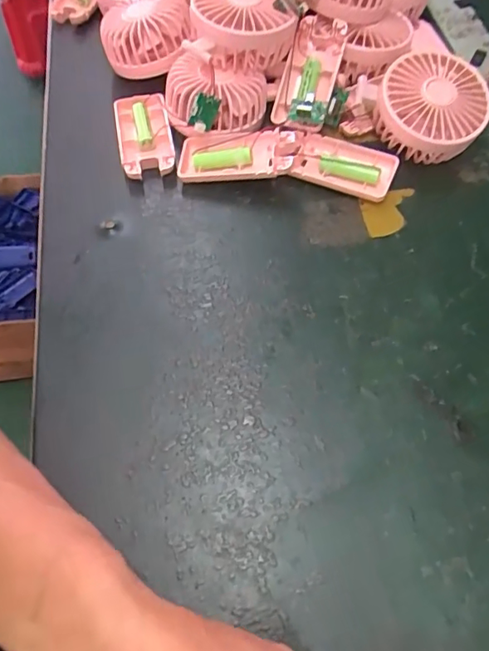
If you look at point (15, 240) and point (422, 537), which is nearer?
point (422, 537)

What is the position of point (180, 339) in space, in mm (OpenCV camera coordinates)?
(-45, 9, 380)

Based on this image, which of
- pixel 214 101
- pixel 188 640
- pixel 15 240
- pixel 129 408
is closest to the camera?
pixel 188 640

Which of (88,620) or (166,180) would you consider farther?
(166,180)

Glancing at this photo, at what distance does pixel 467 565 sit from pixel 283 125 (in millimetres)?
340

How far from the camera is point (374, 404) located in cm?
35.4

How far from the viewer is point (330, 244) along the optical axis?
1.358ft

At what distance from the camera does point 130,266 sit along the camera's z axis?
407mm

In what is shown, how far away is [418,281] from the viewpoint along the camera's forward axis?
0.396 m

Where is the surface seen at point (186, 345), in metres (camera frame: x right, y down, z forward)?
(-0.041, 0.014, 0.376)

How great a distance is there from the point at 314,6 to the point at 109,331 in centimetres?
32.7

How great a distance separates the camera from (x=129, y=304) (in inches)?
15.50

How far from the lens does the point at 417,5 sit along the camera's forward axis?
0.537 m

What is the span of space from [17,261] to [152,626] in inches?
35.87

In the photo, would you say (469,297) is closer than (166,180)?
Yes

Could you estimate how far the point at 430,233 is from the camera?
421mm

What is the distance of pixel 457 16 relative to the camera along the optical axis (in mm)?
550

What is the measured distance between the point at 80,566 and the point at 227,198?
29.5 centimetres

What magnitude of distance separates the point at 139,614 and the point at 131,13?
1.617 ft

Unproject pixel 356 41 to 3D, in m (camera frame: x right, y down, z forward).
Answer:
(0.101, -0.257, 0.476)

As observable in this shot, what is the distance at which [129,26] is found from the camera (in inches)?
18.65

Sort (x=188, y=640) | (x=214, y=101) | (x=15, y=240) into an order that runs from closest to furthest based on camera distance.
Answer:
(x=188, y=640), (x=214, y=101), (x=15, y=240)

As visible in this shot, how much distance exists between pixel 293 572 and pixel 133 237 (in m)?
0.263
